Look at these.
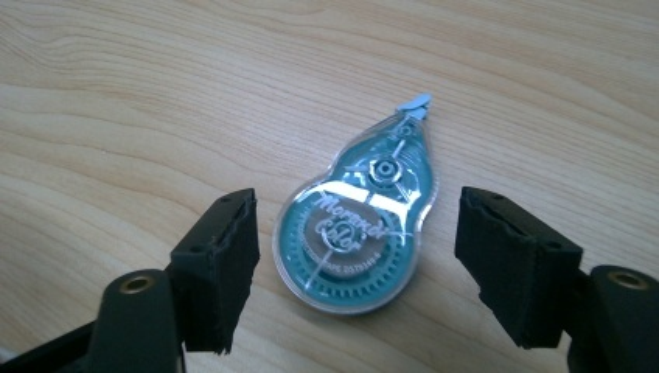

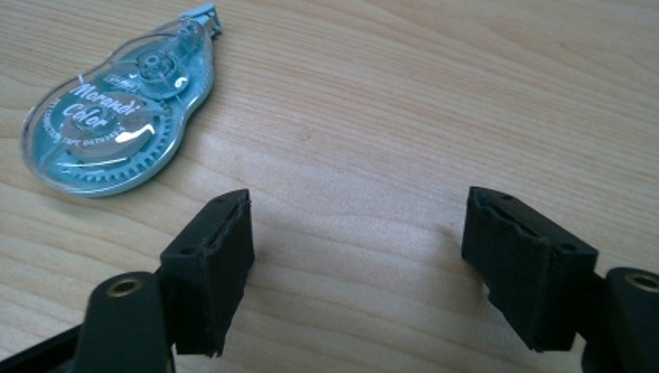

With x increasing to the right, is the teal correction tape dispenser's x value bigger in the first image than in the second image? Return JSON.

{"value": "yes"}

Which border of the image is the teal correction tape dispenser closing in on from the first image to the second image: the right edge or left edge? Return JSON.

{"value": "left edge"}

